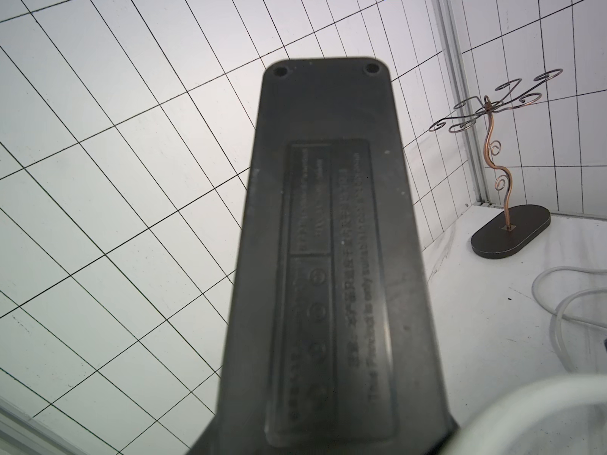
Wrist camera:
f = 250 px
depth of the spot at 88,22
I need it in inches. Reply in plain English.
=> The distance from the camera to the spot at 88,22 is 16.8 in.
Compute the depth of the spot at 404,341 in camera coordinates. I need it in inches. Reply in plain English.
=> From the lens, the spot at 404,341 is about 2.3 in away.
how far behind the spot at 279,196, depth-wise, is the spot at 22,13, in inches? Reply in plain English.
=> How much farther the spot at 22,13 is than the spot at 279,196 from the camera: 12.7 in.
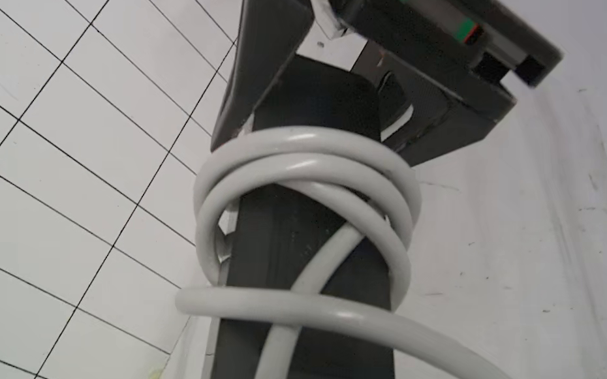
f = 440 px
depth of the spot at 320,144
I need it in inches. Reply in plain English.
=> The distance from the camera to the spot at 320,144 is 4.9 in.
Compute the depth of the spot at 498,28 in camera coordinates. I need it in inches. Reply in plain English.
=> From the lens, the spot at 498,28 is about 5.1 in away.
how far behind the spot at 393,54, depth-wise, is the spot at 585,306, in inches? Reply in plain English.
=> How much farther the spot at 585,306 is than the spot at 393,54 from the camera: 7.0 in.
